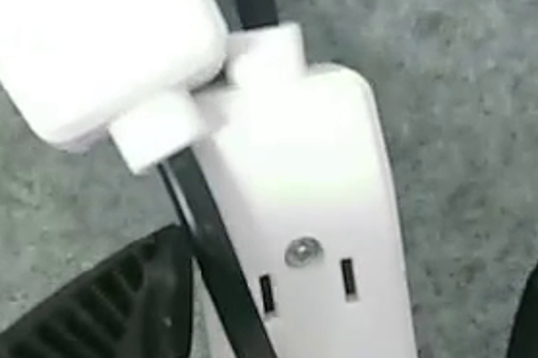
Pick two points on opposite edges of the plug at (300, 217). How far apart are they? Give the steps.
True span ≈ 2.5 cm
Endpoints: (232, 234), (394, 196)
Span in pixels = √((394 − 232)² + (234 − 196)²) = 166 px
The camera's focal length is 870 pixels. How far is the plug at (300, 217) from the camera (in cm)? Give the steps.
Depth = focal length × true span / span in pixels = 870 × 2.5 / 166 = 13.1 cm
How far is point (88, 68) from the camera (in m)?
0.113
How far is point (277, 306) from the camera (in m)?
0.131
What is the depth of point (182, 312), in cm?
12.4
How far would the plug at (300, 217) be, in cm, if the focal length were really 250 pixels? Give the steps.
Depth = focal length × true span / span in pixels = 250 × 2.5 / 166 = 3.8 cm
